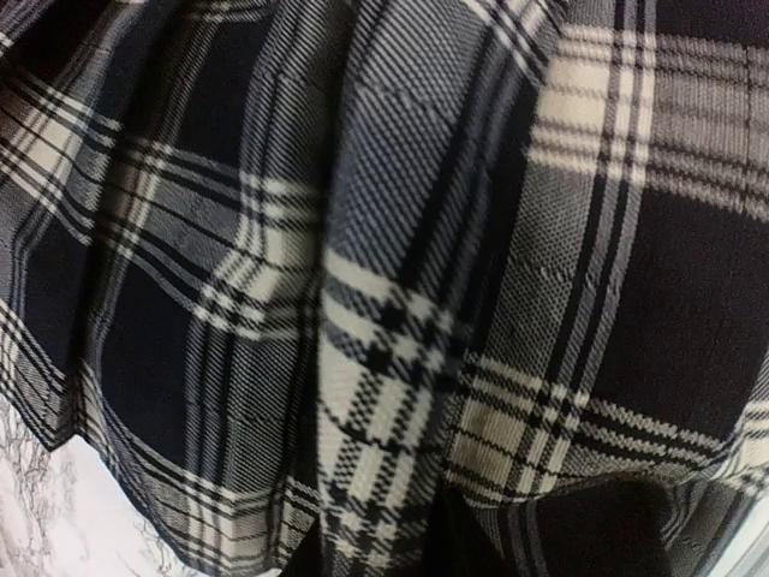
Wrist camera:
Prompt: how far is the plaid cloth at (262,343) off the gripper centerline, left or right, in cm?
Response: 3.1 cm to the left

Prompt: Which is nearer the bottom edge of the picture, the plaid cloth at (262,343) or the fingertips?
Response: the fingertips

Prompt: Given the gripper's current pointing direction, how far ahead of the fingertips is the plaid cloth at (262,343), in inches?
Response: 0.6 in

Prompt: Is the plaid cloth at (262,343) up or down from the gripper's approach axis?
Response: up

